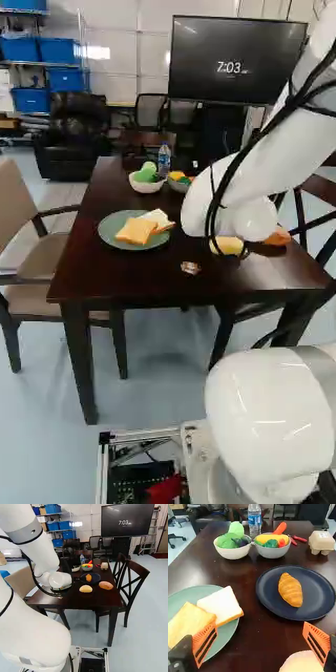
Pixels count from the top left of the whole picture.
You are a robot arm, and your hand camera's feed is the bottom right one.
Give me the width of the croissant at (x=291, y=589), please.

Roughly 9.9 cm

